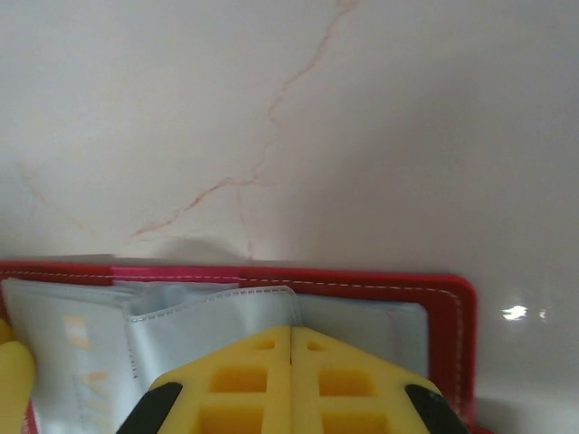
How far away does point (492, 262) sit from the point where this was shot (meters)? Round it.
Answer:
Around 0.08 meters.
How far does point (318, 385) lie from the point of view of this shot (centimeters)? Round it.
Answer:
Maybe 6 centimeters.
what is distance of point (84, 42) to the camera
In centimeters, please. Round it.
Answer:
The depth is 9 centimeters.
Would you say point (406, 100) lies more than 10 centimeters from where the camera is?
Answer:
No.
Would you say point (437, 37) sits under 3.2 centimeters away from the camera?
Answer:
No.
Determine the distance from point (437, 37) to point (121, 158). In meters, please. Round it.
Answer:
Estimated: 0.09 meters.
